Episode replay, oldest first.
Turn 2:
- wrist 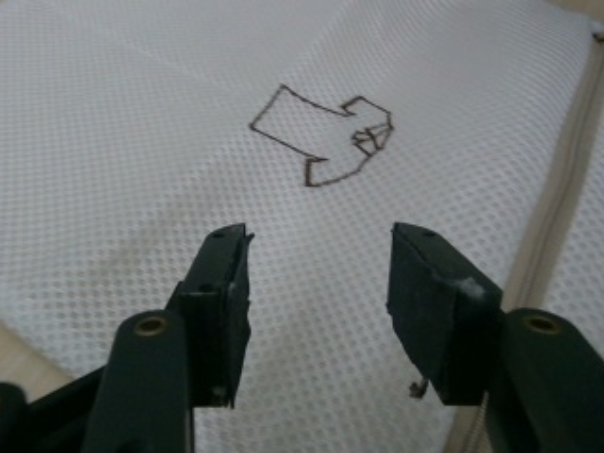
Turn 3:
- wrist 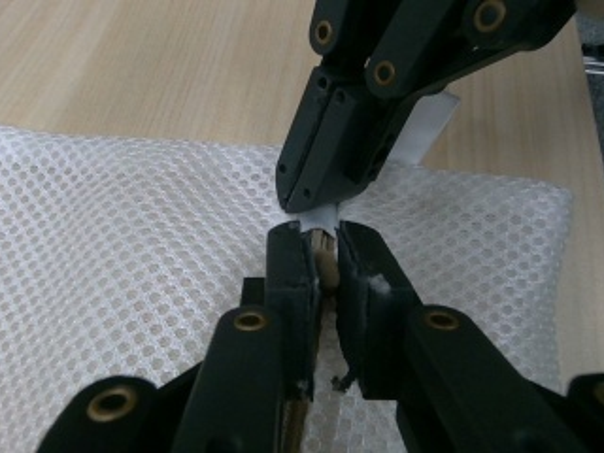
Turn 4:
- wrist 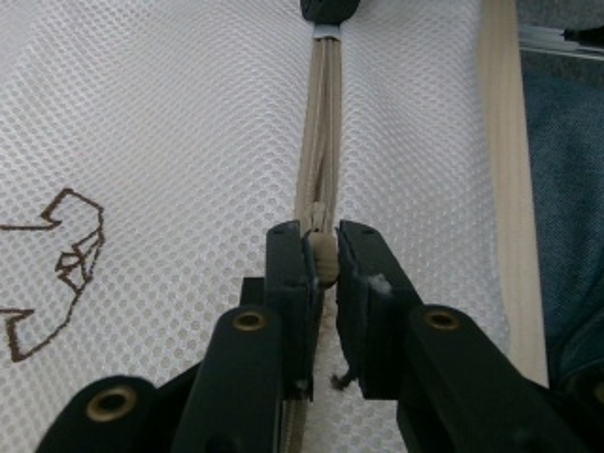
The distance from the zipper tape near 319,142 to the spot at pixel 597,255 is 16.5cm.
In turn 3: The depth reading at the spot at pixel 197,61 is 16.1cm.
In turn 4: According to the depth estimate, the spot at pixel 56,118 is 17.3cm from the camera.
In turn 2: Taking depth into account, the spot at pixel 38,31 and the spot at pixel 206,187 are 15.6cm apart.
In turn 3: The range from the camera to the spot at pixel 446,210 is 11.9cm.
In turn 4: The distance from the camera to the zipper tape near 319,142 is 16.1cm.
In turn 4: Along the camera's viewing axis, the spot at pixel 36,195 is 15.6cm out.
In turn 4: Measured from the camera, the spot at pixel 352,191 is 14.2cm away.
